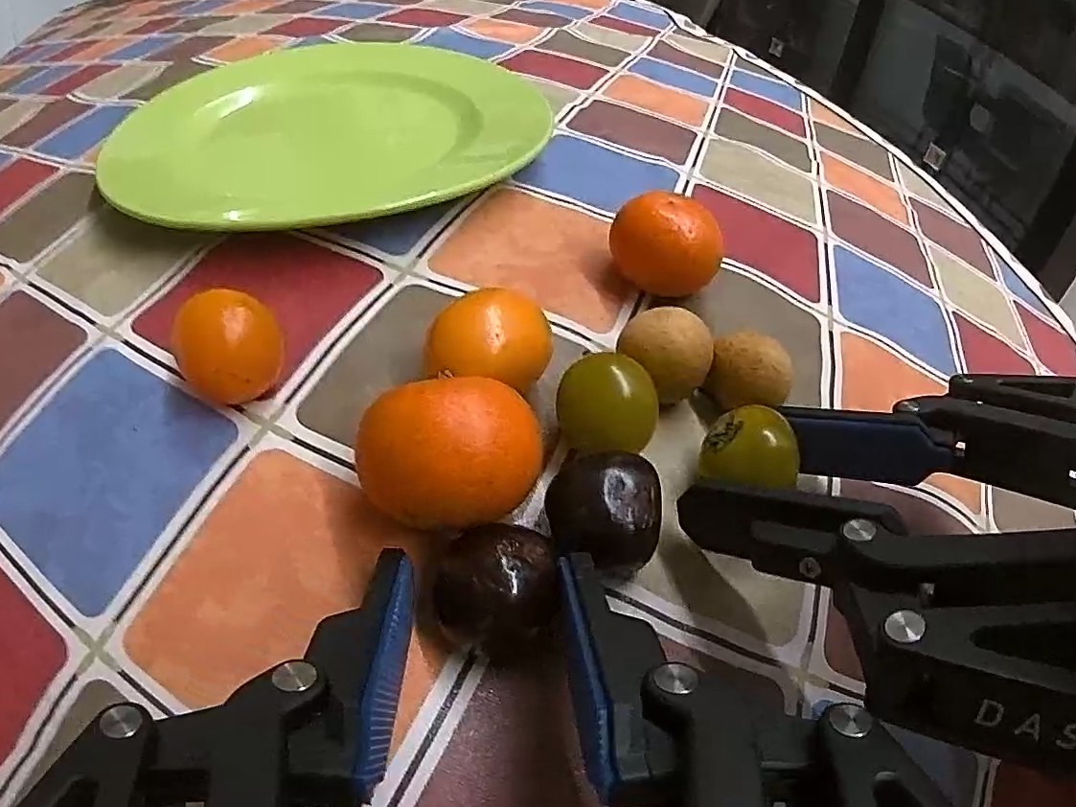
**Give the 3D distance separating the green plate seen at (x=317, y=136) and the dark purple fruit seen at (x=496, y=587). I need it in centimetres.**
23.6 cm.

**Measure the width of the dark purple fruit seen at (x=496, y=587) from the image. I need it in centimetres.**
2.5 cm.

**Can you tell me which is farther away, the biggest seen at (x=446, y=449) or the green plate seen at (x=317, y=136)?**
The green plate.

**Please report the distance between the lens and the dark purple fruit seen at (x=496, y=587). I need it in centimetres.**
11.0 cm.

